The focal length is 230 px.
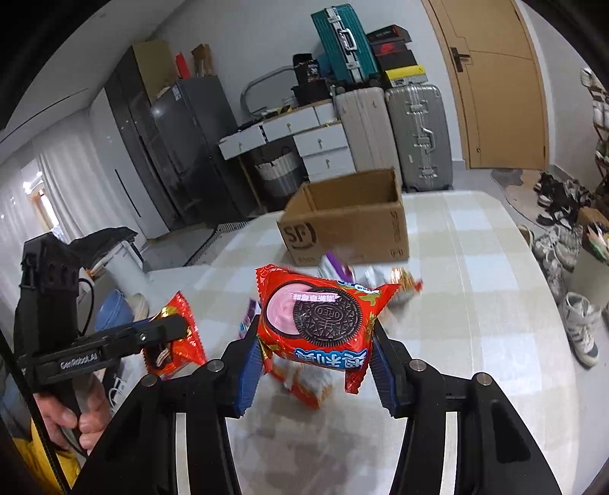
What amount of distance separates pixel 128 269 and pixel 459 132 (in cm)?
228.8

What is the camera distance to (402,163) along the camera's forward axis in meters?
1.298

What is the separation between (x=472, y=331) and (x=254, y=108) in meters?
2.207

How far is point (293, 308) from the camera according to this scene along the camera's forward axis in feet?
0.343

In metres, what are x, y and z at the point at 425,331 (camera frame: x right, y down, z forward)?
(0.131, 0.083, 0.244)

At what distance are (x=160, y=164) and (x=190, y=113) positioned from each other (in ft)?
2.577

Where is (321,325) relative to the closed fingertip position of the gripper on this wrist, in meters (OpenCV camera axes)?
(0.002, -0.009, -0.032)

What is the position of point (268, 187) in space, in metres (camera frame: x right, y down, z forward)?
(-0.363, -0.574, 1.758)

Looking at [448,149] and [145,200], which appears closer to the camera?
[448,149]

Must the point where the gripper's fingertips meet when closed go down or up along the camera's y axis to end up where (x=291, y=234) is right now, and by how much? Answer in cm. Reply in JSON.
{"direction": "up", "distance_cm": 7.8}

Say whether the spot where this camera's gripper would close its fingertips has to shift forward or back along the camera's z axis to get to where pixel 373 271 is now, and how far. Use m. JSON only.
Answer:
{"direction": "forward", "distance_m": 0.133}

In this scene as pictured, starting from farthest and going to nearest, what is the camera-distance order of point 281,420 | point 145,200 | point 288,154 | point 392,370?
point 145,200
point 288,154
point 281,420
point 392,370

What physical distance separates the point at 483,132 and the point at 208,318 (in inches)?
82.25

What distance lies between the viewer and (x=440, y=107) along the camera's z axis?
97.3 cm

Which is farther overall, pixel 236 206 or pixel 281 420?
pixel 236 206

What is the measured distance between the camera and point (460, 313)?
0.244m

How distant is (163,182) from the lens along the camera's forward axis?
2039 millimetres

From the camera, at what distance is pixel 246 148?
60.26 inches

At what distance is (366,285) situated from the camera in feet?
0.857

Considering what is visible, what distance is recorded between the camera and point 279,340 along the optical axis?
0.095 meters

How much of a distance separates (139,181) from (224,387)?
309.9 cm

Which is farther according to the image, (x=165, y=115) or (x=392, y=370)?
(x=165, y=115)

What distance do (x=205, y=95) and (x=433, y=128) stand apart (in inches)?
71.30

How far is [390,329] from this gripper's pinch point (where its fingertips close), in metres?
0.166

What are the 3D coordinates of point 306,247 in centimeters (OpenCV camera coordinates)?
(-1.2, -2.1, 38.5)

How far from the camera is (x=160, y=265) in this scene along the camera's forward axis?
2.001 m

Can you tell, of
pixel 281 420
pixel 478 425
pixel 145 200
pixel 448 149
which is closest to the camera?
pixel 478 425
